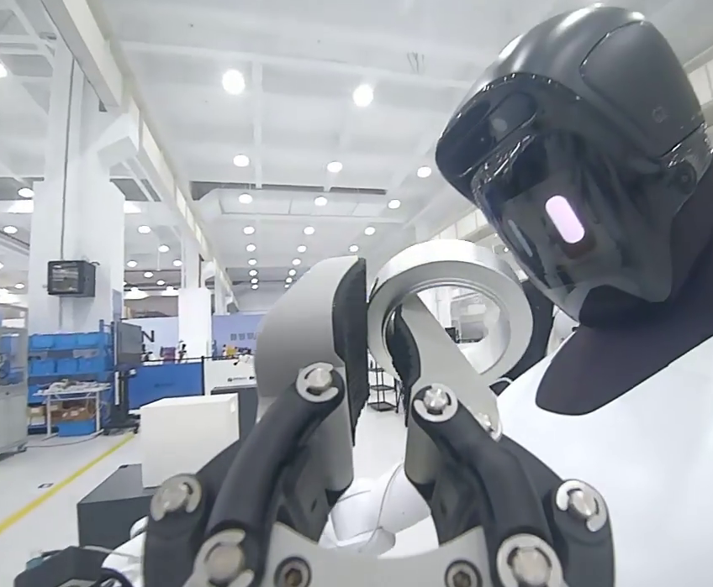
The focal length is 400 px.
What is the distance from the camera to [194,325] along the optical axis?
24.611 feet

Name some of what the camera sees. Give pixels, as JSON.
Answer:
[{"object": "metal ring", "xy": [441, 257]}]

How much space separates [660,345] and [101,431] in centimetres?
708.6

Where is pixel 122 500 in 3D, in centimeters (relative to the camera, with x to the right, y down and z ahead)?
(-64.4, 56.9, 109.5)

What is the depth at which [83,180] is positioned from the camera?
19.073ft

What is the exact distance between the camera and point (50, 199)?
18.119 ft

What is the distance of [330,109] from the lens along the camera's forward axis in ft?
20.09

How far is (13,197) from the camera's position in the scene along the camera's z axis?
6.37 m

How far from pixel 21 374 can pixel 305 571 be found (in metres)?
6.77

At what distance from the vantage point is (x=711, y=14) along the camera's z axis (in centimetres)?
448.8

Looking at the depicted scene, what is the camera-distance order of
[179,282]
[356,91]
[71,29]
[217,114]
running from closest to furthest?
[71,29]
[356,91]
[217,114]
[179,282]

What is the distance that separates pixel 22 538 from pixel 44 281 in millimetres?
3873

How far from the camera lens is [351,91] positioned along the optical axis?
5.76 meters

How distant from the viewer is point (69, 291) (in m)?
5.64

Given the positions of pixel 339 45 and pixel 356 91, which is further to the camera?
pixel 356 91

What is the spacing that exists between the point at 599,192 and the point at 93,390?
6794 millimetres

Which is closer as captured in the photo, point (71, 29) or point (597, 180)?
point (597, 180)

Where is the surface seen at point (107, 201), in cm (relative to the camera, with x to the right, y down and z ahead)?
(-376.0, -139.4, 613.9)
